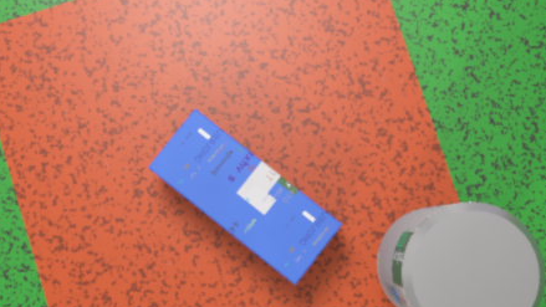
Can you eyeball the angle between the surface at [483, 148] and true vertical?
90°
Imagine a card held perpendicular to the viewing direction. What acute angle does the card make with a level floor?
5°
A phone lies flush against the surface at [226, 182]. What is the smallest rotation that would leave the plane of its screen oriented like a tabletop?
0°
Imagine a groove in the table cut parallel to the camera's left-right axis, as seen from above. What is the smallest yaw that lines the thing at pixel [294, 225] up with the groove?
38°
